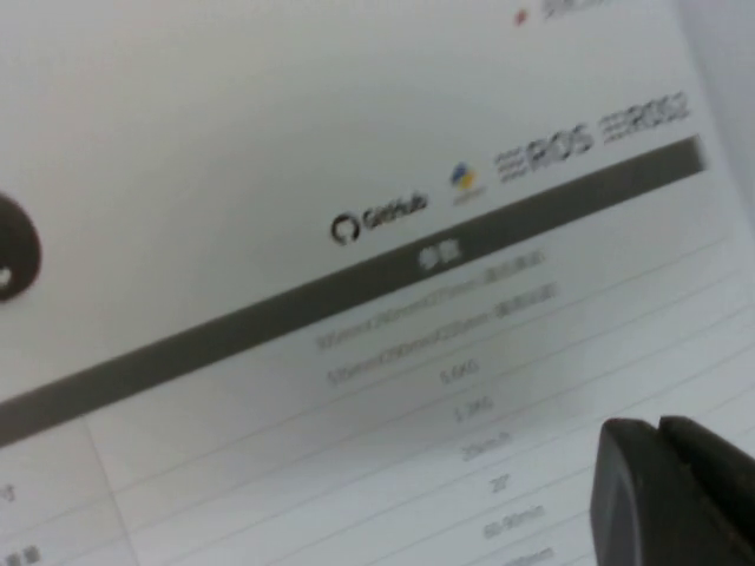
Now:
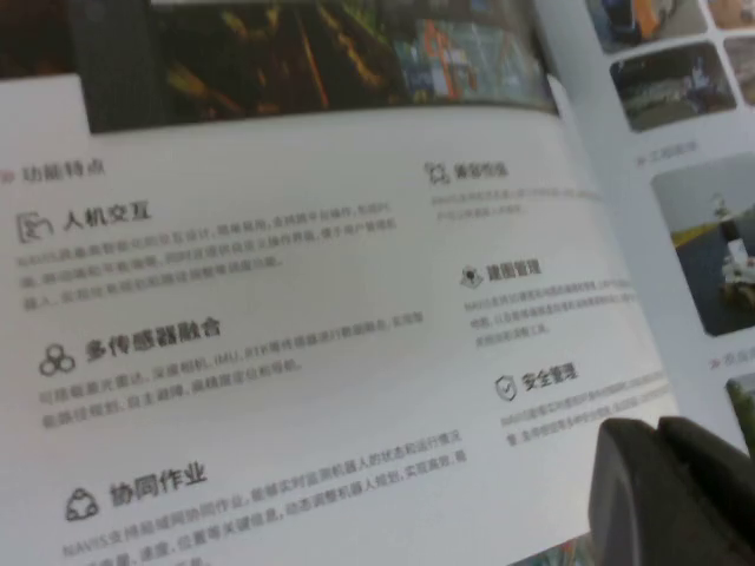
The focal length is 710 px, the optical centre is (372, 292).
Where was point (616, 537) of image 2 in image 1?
on the gripper
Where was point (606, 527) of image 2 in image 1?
on the gripper
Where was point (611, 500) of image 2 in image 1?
on the gripper
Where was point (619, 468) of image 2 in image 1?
on the gripper
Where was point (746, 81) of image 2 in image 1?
out of view
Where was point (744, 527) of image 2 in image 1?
on the gripper
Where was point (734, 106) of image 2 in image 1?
out of view
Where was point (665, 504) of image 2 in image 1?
on the gripper
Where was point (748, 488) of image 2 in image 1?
on the gripper
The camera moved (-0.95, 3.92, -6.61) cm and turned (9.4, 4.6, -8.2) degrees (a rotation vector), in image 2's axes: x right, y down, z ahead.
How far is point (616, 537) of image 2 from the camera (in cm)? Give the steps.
Same point in image 1: it moves with the camera, so can't triangulate
Estimated depth ≈ 10.2 cm
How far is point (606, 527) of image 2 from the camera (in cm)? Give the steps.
Same point in image 1: it moves with the camera, so can't triangulate
Estimated depth ≈ 10.9 cm
